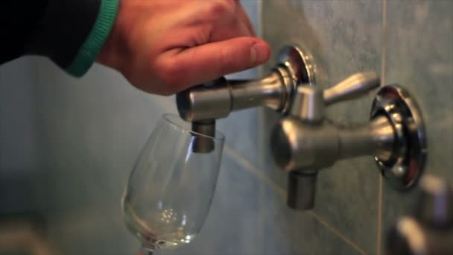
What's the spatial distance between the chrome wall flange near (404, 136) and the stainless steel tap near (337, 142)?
Straight line: 57 millimetres.
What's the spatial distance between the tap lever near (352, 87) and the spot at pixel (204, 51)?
Straight line: 111 millimetres.
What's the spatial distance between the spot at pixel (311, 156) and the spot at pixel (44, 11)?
Straight line: 250 millimetres.
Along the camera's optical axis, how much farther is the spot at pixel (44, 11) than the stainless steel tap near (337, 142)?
by 137 millimetres
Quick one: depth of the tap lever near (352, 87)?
Roughly 433 millimetres from the viewpoint.
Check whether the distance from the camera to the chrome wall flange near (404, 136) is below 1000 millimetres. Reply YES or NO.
YES
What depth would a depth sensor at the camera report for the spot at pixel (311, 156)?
About 413 millimetres from the camera.
